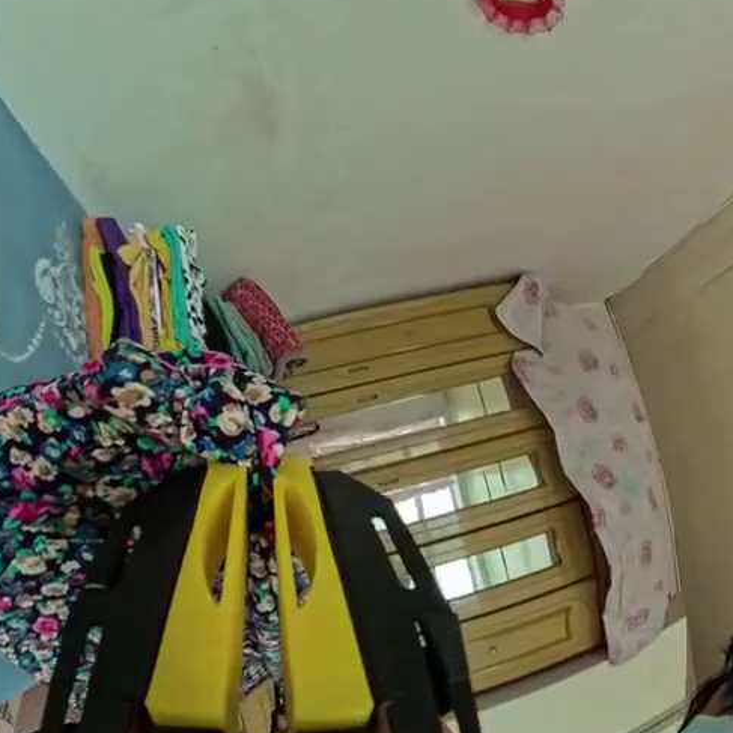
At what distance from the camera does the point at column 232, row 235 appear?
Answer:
1.249 meters
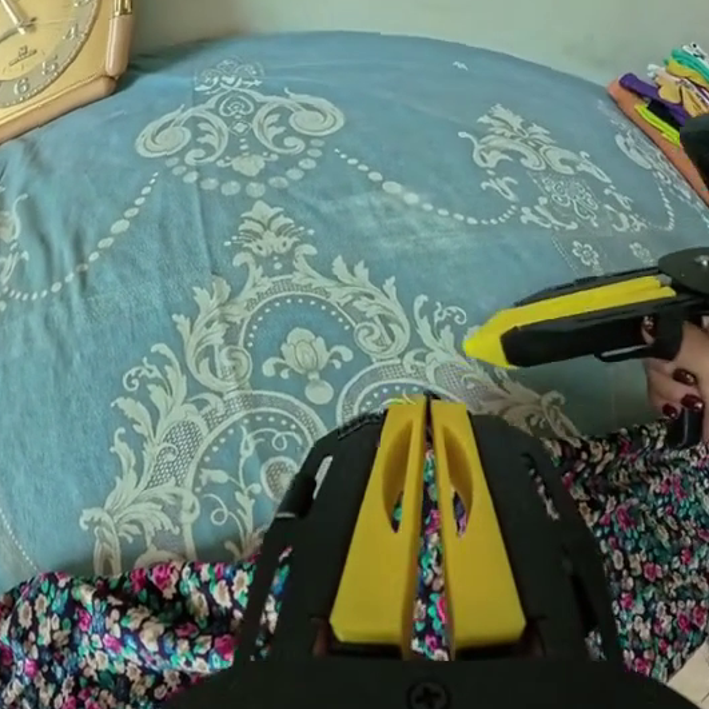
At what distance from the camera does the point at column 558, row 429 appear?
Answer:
0.266 meters
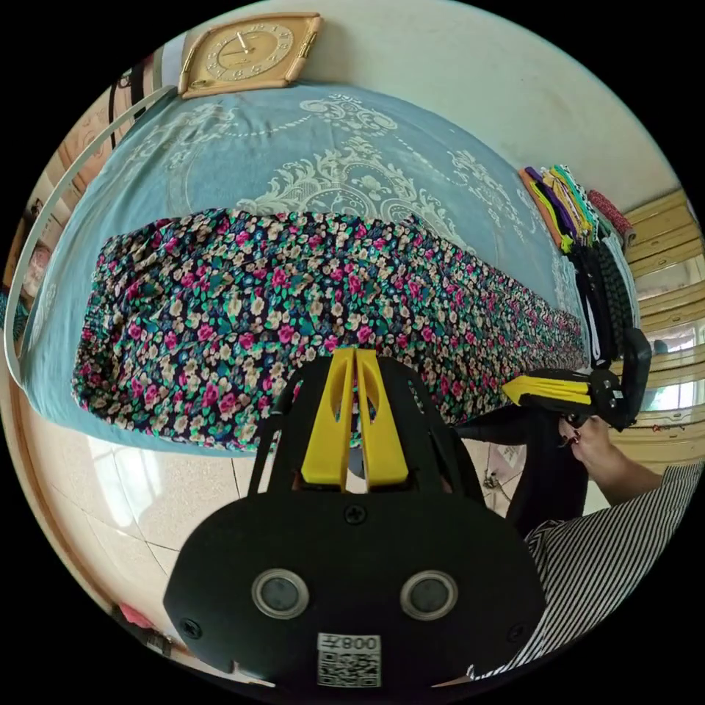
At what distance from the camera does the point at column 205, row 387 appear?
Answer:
0.154 meters
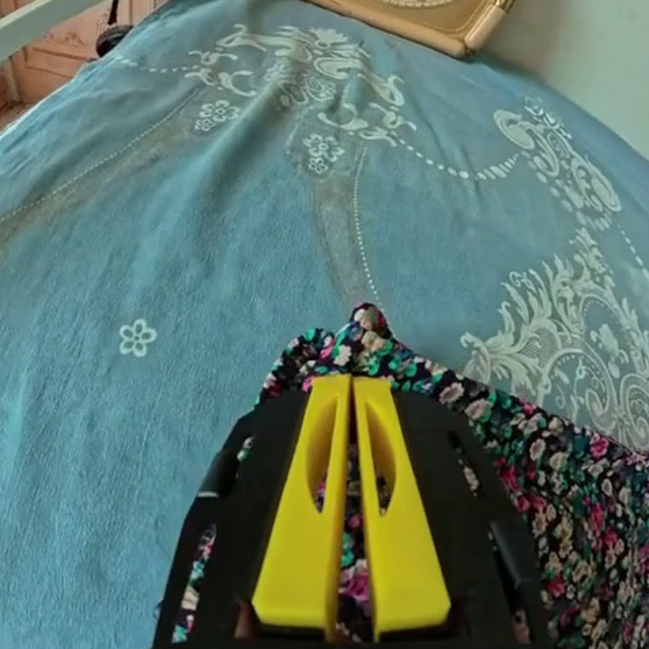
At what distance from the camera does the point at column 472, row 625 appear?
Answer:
0.049 meters
